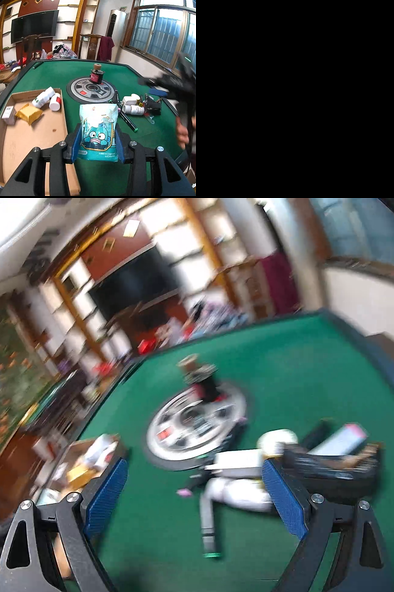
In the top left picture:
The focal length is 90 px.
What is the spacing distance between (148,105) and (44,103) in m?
0.34

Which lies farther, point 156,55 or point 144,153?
point 156,55

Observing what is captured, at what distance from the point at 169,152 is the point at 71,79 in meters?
0.50

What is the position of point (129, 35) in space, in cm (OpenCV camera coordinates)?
(71.1, -142.6, 166.3)

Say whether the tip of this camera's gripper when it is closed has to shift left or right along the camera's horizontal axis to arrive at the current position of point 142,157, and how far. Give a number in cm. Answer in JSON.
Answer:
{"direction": "right", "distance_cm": 3.5}

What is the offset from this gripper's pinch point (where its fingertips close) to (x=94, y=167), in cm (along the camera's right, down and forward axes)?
(-0.6, 10.8, 2.8)

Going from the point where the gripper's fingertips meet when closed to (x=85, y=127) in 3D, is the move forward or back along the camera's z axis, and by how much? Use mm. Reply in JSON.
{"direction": "back", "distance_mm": 29}

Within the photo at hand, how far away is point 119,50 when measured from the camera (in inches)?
76.53

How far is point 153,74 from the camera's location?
1196 millimetres

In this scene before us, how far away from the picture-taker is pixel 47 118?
228 millimetres

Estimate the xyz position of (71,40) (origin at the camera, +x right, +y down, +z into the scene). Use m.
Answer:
(-0.604, -1.352, 1.811)

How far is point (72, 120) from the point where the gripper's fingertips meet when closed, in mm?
141

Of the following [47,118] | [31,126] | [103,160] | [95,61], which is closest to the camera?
[103,160]

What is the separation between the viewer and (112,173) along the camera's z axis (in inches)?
5.86

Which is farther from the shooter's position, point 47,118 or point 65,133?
point 47,118

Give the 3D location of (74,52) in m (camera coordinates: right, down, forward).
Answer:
(-0.538, -1.051, 1.886)

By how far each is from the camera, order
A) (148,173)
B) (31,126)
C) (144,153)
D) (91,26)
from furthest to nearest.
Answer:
(91,26), (31,126), (148,173), (144,153)

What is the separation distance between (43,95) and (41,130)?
0.340 ft

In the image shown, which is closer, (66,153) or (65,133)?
(66,153)

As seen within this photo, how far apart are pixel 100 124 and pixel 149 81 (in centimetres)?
14.7

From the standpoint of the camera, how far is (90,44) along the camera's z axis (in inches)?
46.91

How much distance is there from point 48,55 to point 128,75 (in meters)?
1.78

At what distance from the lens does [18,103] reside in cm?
23.9

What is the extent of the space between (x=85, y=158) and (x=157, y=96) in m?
0.53

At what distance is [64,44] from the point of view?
4.999 feet

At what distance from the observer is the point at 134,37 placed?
1.70 meters

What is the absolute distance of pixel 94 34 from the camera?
109.9 cm
